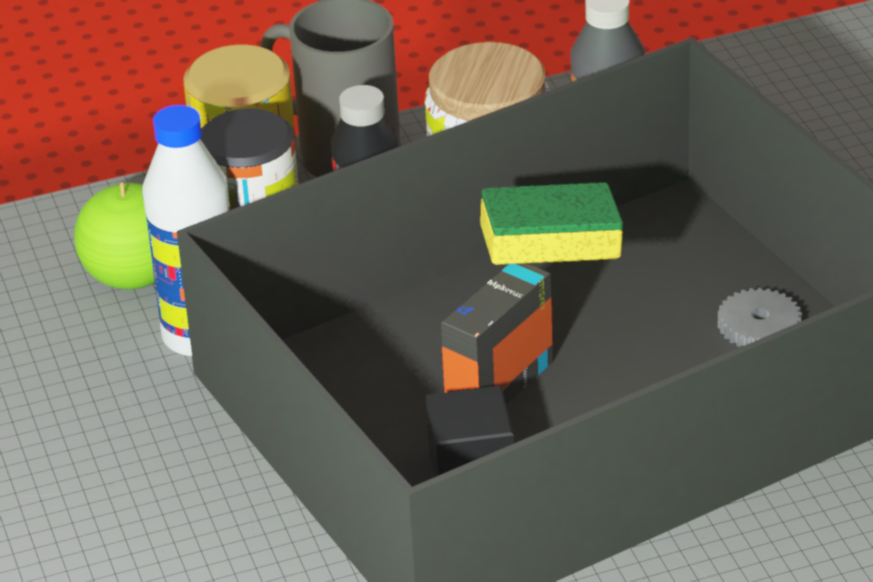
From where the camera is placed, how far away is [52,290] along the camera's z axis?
2036 mm

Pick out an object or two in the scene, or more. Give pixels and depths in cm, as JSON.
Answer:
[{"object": "sponge", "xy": [551, 223], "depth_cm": 189.8}, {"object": "block", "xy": [466, 426], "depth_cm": 182.6}]

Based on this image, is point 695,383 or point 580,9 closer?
point 695,383

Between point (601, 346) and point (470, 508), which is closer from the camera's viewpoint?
point (470, 508)

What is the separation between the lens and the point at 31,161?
327.0cm

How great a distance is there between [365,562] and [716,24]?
1.75 m

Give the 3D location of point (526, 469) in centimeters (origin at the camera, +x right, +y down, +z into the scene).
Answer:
(5.3, 10.5, 171.9)

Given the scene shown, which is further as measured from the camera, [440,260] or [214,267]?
[440,260]

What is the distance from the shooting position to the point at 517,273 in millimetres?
1900

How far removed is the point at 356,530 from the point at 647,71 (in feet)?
1.41

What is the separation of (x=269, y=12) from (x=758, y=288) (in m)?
1.60

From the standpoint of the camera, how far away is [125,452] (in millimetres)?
1899

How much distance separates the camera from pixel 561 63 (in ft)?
11.08

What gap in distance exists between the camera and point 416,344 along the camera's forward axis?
1968 mm

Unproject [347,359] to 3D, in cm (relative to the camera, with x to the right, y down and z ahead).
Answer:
(-5.9, 4.6, 195.9)

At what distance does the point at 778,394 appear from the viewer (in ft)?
5.92

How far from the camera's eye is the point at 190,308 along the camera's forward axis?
1916mm

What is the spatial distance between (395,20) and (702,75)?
1.46 m
